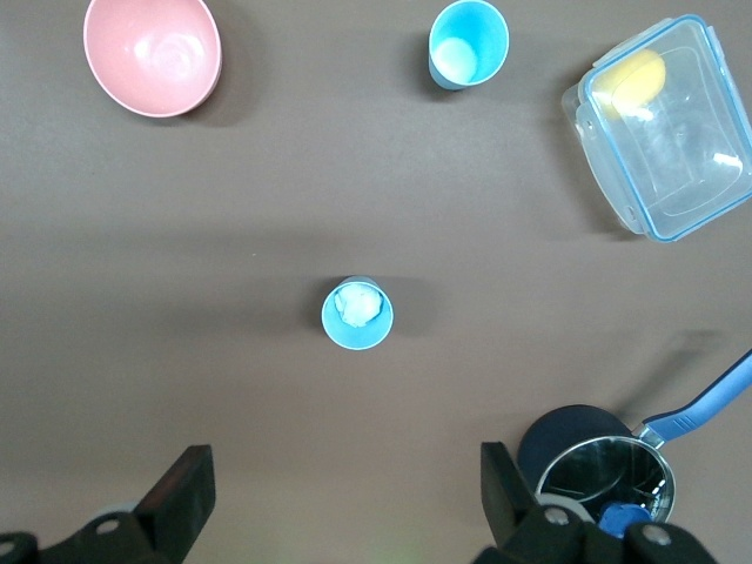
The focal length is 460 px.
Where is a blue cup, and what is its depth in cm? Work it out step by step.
Position in the image: (350, 337)
Edges: (333, 340), (382, 290)
Apparent size = sqrt((382 - 333)^2 + (340 - 290)^2) = 70 px
Physical size ≈ 8.5 cm
Distance = focal length * physical size / apparent size = 460 * 8.5 / 70 = 55.9 cm
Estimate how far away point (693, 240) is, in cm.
55.5
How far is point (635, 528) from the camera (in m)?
0.100
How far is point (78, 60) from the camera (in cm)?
50.1
